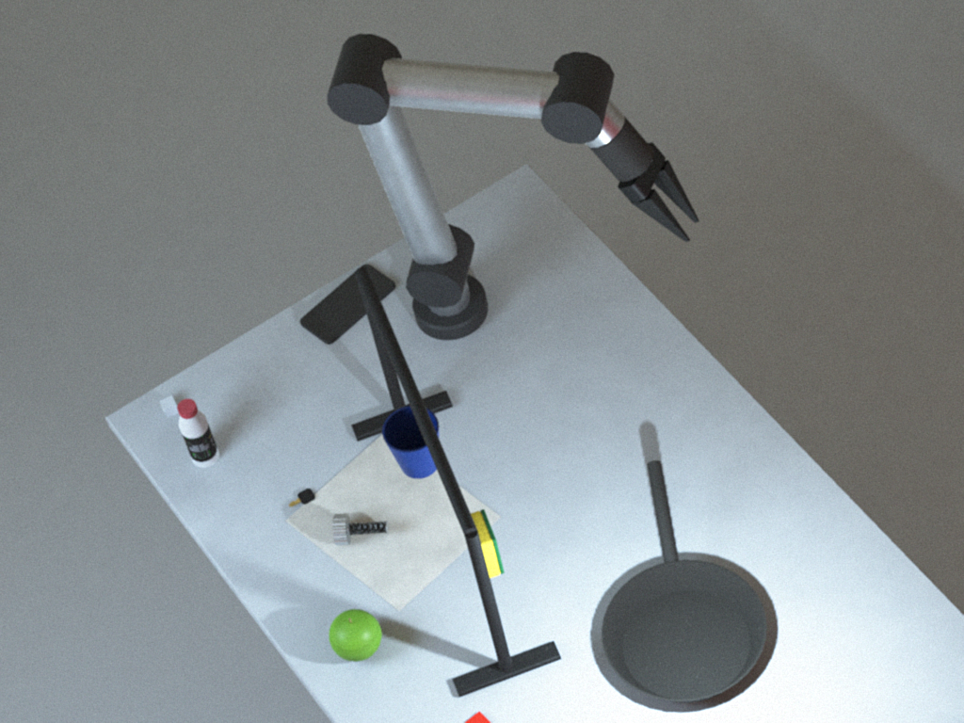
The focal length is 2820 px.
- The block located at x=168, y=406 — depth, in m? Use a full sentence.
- The distance between the lens and the block located at x=168, y=406 is 4.50m.
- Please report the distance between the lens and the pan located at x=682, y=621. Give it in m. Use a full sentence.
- The range from the camera to the pan located at x=682, y=621 is 4.14m.
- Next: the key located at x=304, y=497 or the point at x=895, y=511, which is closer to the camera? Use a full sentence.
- Measured from the camera, the closer of the key located at x=304, y=497 and the point at x=895, y=511 is the key located at x=304, y=497.
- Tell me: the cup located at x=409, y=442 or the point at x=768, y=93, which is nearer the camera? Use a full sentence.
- In the comparison between the cup located at x=409, y=442 and the point at x=768, y=93, the closer to the camera is the cup located at x=409, y=442.
